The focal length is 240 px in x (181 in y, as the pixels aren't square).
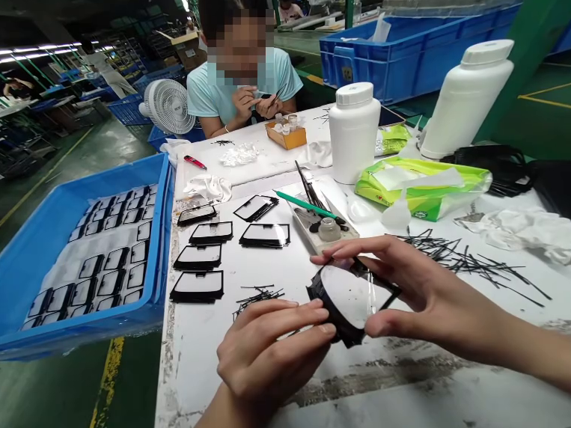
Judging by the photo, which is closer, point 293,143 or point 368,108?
point 368,108

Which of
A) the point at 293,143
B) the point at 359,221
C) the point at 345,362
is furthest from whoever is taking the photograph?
the point at 293,143

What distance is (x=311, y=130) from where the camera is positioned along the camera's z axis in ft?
1.94

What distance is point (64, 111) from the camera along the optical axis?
3985 millimetres

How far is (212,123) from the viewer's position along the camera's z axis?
90.2cm

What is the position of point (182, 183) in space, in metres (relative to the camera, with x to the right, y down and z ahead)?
(-0.265, -0.101, 0.584)

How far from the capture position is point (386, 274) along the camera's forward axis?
0.20 metres

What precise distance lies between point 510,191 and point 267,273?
1.222 feet

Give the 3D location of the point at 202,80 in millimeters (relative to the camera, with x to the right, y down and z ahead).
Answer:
(-278, -582, 792)

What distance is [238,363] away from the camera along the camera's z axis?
0.14 metres

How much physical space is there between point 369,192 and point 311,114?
31.8 cm

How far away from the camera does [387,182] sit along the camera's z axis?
0.37 m

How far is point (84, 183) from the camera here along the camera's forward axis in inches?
30.72

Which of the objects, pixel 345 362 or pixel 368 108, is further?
pixel 368 108

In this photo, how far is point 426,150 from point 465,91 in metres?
0.12

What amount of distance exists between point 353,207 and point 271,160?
0.940 ft

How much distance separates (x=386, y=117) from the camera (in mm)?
756

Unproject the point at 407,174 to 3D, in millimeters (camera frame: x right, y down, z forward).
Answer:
(171, -73, 369)

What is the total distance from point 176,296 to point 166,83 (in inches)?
52.60

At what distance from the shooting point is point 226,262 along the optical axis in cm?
36.4

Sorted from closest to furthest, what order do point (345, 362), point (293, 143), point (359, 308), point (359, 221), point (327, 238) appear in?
point (345, 362) < point (359, 308) < point (327, 238) < point (359, 221) < point (293, 143)

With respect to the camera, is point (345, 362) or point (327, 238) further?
point (327, 238)

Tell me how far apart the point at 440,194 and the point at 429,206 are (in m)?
0.03
